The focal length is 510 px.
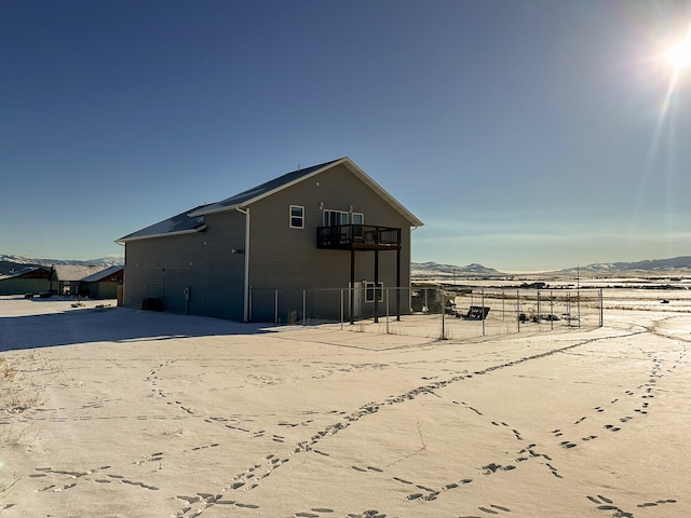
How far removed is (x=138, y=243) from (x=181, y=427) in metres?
27.8

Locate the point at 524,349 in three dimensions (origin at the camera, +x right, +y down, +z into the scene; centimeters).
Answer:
(535, 270, 1537)

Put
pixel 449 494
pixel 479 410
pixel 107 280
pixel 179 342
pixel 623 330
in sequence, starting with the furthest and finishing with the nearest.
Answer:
pixel 107 280 → pixel 623 330 → pixel 179 342 → pixel 479 410 → pixel 449 494

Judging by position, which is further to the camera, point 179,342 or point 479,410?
point 179,342

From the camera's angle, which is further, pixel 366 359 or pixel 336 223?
pixel 336 223

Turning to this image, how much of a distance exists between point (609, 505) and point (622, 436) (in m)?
2.41

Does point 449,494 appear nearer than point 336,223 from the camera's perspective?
Yes

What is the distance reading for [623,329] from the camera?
874 inches

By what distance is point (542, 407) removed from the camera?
27.2 ft

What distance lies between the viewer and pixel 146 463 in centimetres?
557

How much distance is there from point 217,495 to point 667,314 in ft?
116

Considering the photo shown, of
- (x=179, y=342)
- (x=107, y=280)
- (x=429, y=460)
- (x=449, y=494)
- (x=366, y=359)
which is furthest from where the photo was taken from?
(x=107, y=280)

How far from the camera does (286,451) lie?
5988 mm

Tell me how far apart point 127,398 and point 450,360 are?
25.0 ft

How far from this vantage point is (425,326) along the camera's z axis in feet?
76.8

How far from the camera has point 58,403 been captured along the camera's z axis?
809cm

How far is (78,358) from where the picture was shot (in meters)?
12.8

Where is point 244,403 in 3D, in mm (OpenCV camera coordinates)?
(-1634, 2334, 8305)

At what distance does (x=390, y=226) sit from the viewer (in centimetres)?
2934

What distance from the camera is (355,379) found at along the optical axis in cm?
1038

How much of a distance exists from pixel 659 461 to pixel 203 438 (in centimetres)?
539

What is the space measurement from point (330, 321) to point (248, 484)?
20.4 metres

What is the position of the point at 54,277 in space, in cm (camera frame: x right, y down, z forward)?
(-3100, 201, 5466)
